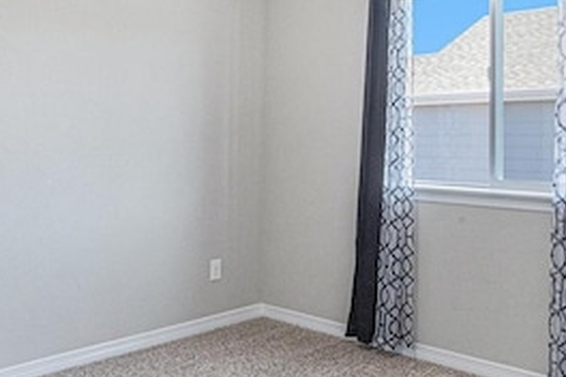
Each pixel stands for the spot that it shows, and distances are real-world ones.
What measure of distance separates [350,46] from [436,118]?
667 mm

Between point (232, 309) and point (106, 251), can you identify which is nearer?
point (106, 251)

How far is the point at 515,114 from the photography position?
3.33 m

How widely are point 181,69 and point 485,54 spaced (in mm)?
1652

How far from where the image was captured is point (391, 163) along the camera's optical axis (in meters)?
3.64

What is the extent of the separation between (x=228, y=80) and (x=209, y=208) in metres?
0.78

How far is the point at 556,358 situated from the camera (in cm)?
307

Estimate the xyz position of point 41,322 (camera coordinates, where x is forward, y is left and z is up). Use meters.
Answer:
(3.39, 1.16, -0.64)

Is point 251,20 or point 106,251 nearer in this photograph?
point 106,251

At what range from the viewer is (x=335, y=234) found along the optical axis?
4059 millimetres

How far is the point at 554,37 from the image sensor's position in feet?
10.3

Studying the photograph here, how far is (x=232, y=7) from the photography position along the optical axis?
416cm

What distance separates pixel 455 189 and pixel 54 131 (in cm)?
199

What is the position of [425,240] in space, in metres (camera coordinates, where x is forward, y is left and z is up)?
(3.61, -0.72, -0.26)

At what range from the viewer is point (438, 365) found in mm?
3575

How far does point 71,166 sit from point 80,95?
36cm

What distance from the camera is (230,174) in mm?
4232

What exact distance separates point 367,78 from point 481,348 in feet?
4.80

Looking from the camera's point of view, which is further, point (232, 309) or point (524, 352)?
point (232, 309)

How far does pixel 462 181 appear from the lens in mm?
3521

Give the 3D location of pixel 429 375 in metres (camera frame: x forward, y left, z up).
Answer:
(3.42, -0.69, -0.88)
